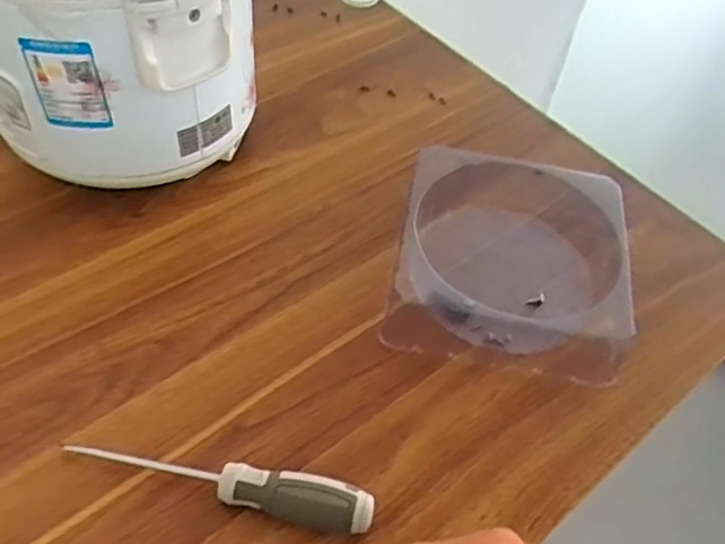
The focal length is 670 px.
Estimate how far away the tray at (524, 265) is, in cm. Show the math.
Edge pixels: (394, 280), (636, 326)
Actual span across the view ~ 18.7 cm
Span in the image = sqrt((636 - 394)**2 + (326 - 280)**2) = 246 px
Distance from the camera = focal length * actual span / span in the image = 670 * 18.7 / 246 = 50.9 cm
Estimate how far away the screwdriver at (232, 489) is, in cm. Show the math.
Edge pixels: (63, 449), (375, 512)
Actual span across the view ~ 18.2 cm
Span in the image = sqrt((375 - 63)**2 + (512 - 449)**2) = 318 px
Distance from the camera = focal length * actual span / span in the image = 670 * 18.2 / 318 = 38.3 cm
